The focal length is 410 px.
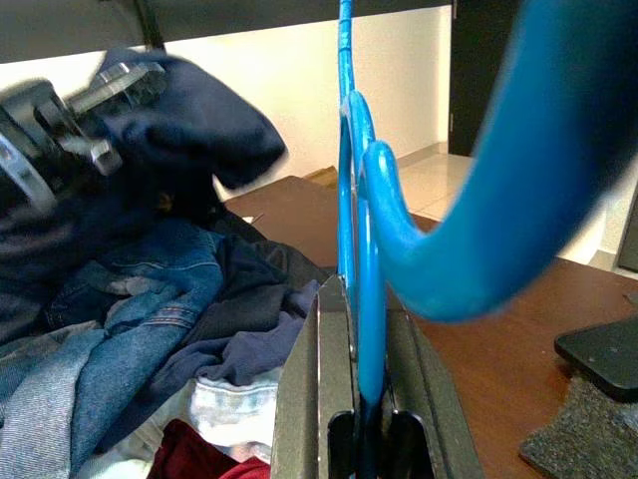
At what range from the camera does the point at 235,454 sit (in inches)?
9.16

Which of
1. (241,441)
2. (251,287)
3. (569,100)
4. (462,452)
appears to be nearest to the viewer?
(569,100)

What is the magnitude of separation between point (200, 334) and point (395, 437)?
0.718 feet

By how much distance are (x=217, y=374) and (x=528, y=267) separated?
233mm

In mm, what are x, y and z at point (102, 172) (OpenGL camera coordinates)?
(-150, 42, -279)

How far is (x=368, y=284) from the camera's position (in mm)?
66

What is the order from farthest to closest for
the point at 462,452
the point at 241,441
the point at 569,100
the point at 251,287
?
the point at 251,287 > the point at 241,441 > the point at 462,452 > the point at 569,100

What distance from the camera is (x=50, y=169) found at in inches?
10.18

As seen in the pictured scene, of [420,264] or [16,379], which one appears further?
[16,379]

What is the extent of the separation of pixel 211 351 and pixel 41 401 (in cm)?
9.2

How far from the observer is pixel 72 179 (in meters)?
0.273

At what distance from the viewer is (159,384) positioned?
24.1 centimetres

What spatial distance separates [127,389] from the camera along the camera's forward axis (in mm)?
226

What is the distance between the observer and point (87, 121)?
0.272m

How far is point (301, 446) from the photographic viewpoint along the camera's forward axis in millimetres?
61

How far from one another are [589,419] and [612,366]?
0.056 m

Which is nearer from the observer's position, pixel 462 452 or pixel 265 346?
pixel 462 452

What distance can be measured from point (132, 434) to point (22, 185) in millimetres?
164

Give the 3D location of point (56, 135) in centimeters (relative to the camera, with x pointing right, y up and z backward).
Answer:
(-16.5, 6.2, -25.3)

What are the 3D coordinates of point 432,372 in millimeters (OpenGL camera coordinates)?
(21, -25, -74)

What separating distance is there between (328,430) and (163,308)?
0.241 meters

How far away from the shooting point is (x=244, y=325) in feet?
0.938
